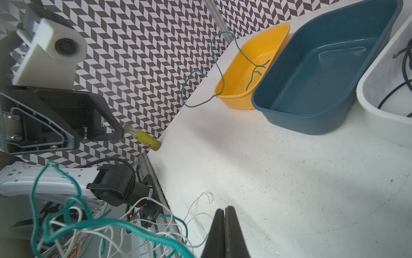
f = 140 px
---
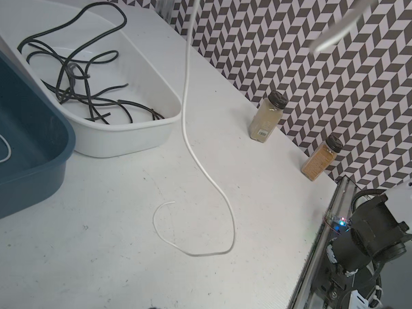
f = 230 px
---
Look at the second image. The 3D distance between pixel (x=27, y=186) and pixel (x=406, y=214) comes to 43.5 cm.
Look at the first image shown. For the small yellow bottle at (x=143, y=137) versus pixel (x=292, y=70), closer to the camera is pixel (x=292, y=70).
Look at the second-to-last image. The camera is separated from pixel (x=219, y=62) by 79.2 cm.
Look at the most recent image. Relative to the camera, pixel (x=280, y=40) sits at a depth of 61.6 cm.
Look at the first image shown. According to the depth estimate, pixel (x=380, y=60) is 18.4 cm from the camera.
